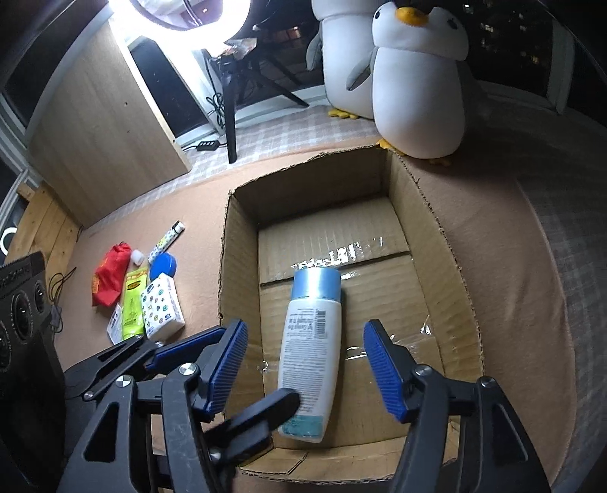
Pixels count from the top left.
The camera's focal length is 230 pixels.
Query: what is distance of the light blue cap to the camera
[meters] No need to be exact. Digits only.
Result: 0.19
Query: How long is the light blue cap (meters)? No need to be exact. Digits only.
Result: 0.04
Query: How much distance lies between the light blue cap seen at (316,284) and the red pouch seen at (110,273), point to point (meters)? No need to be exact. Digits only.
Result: 0.36
